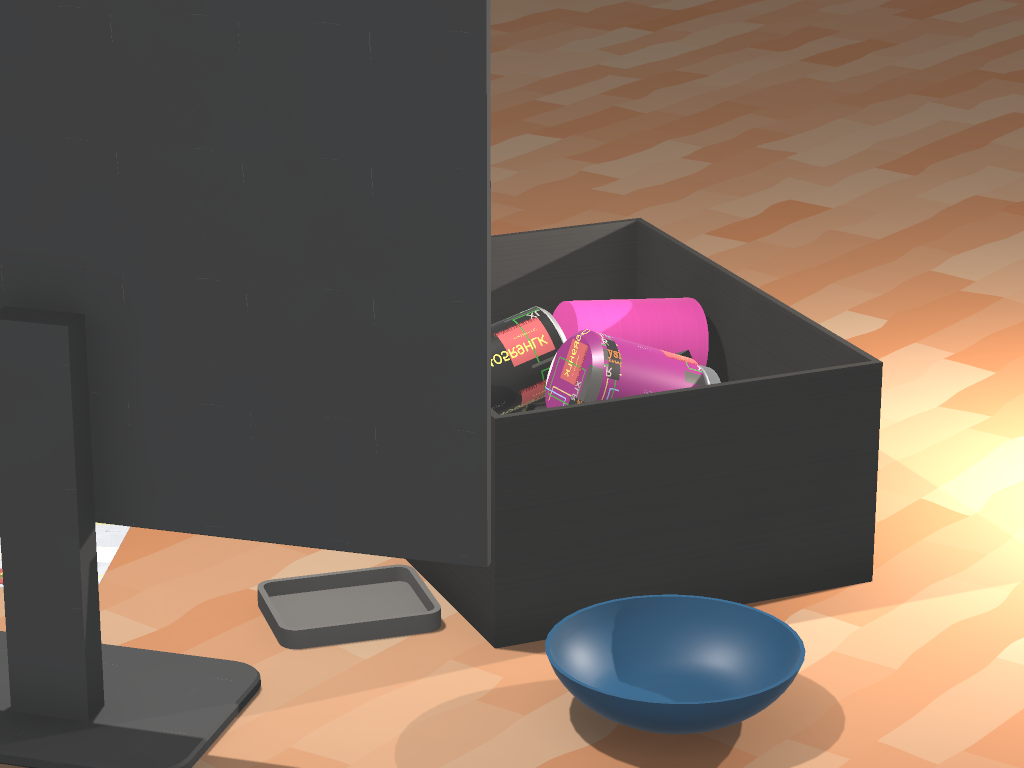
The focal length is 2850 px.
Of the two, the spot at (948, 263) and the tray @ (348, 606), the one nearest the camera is the tray @ (348, 606).
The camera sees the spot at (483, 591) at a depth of 1.99 m.
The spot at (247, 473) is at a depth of 1.79 m.
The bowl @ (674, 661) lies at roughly 1.94 m from the camera.
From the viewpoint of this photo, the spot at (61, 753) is 1.81 m away.
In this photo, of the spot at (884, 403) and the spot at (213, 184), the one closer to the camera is the spot at (213, 184).
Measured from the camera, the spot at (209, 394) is 1.78 m away.
